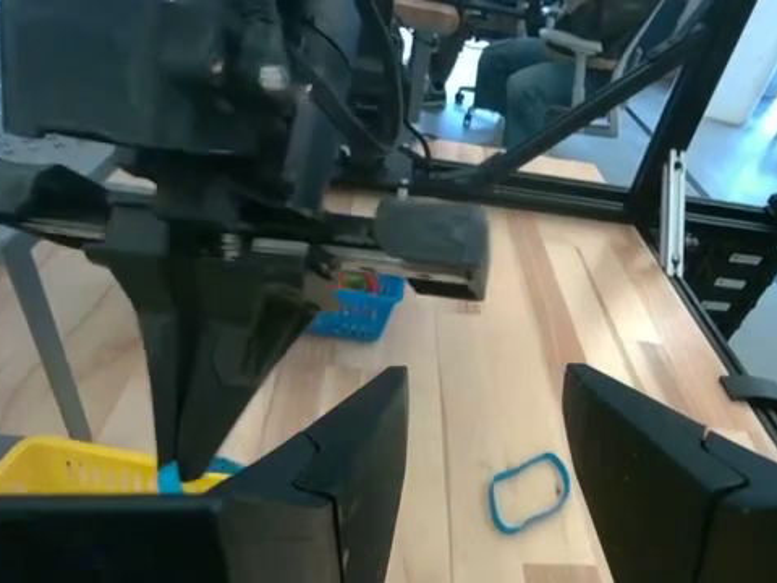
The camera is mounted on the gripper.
gripper to the yellow bin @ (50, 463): go left or go right? Tell me briefly.
Answer: The yellow bin? left.
in the cam frame, jaws up or down toward the yellow bin
Tell me briefly.
Answer: Looks like down.
